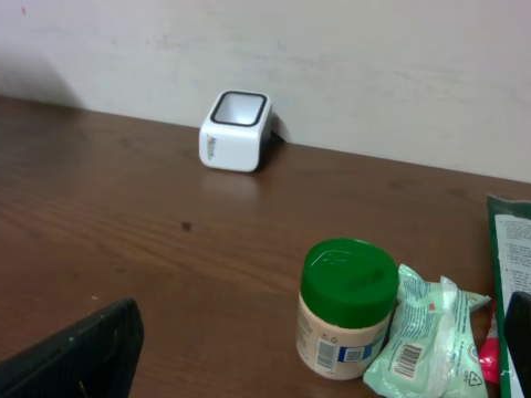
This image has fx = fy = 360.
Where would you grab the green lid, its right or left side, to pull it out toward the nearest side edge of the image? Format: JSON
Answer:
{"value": "right"}
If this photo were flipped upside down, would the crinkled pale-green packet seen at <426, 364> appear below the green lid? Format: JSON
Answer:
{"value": "no"}
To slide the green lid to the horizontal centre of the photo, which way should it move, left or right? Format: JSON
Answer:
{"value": "left"}
